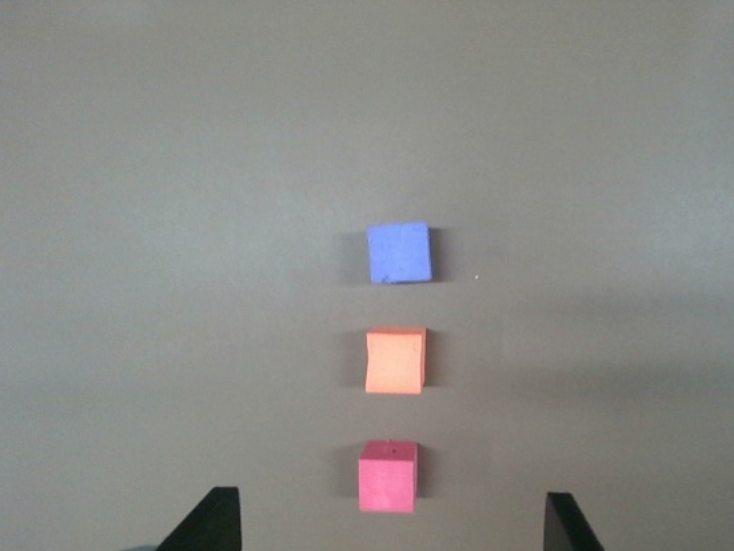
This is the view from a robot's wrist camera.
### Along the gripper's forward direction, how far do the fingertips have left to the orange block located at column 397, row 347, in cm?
37.4 cm more.

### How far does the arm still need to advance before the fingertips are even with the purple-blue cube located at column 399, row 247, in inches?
Looks like 14.8 in.

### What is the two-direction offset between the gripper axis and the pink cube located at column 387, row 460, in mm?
It's 32 mm to the left and 118 mm down in the gripper's frame.

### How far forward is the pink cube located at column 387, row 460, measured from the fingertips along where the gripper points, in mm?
Still 387 mm.

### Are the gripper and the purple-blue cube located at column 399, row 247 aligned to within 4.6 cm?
no

